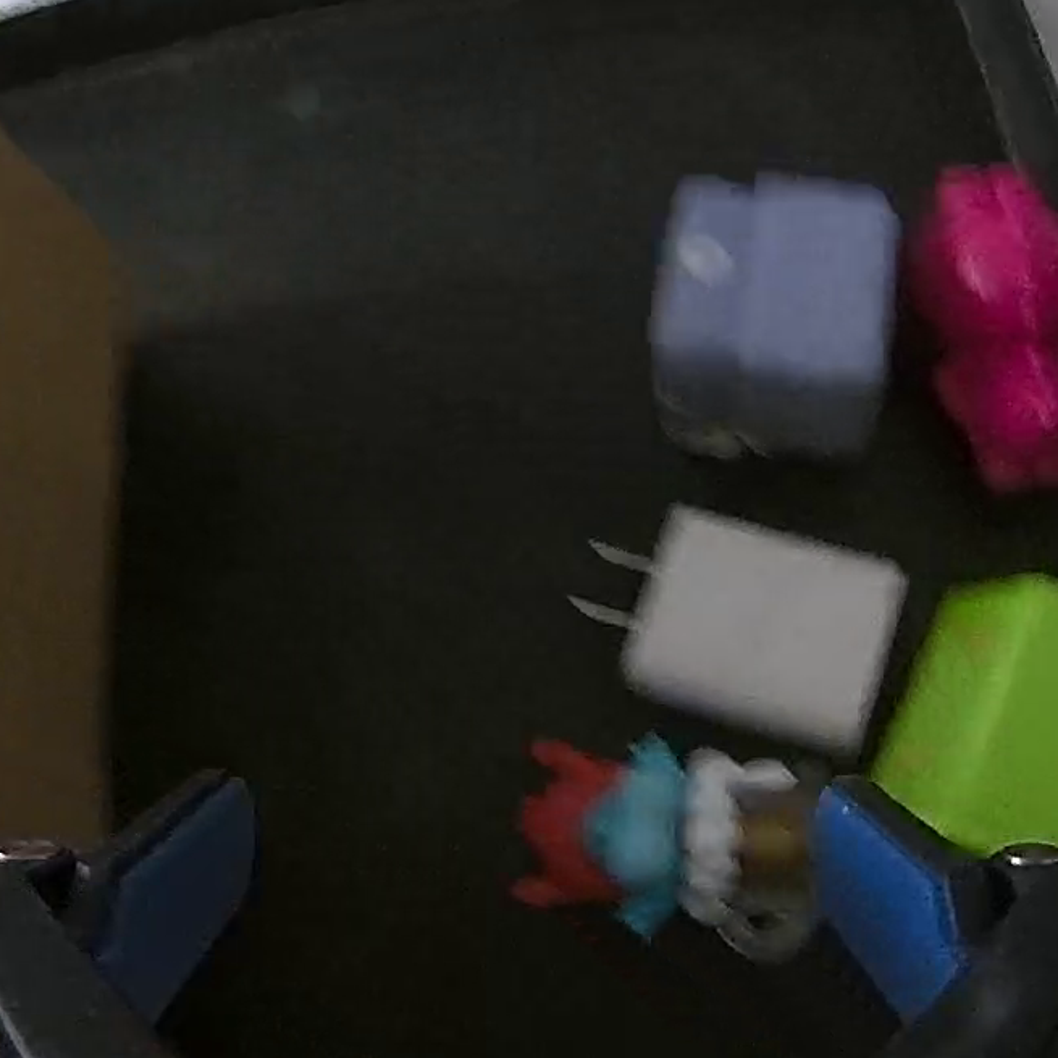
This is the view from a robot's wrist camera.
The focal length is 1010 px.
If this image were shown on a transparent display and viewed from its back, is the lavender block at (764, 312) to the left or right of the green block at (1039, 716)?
Right
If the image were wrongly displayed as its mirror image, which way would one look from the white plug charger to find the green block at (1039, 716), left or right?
Left
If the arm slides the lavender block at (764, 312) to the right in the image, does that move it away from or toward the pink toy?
Toward
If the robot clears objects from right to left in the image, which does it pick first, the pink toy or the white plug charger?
The pink toy
